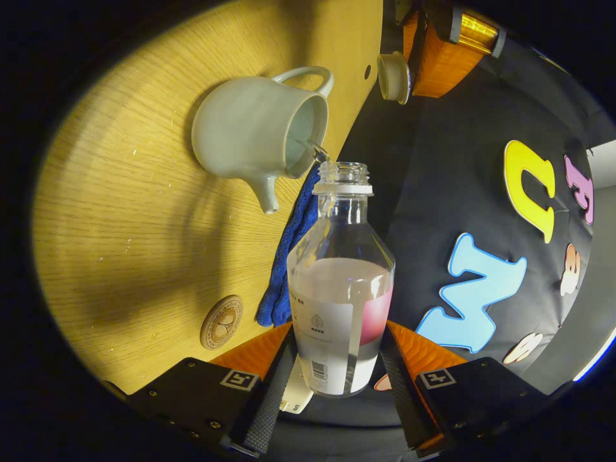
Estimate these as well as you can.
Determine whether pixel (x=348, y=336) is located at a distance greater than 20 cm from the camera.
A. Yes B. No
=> B
